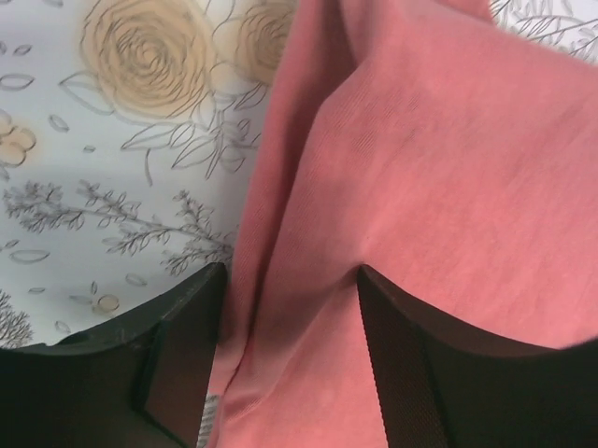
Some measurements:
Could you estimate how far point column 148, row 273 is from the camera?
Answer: 142 millimetres or so.
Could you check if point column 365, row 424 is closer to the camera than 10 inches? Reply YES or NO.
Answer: YES.
